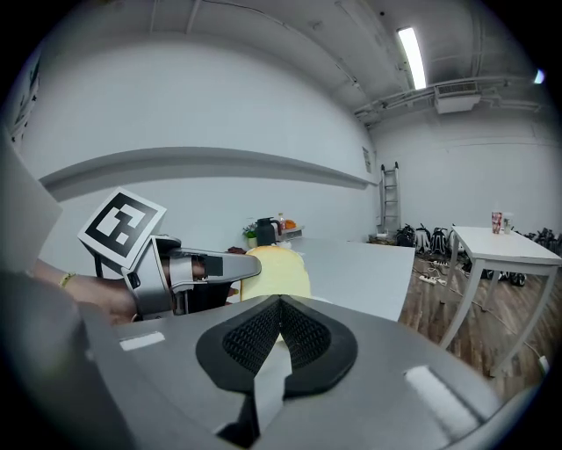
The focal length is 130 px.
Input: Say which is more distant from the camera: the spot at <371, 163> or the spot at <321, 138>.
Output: The spot at <371, 163>.
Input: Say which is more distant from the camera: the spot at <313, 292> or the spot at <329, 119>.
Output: The spot at <329, 119>.
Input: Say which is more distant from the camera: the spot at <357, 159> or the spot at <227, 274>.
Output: The spot at <357, 159>.
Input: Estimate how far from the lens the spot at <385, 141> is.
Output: 7.4 ft.
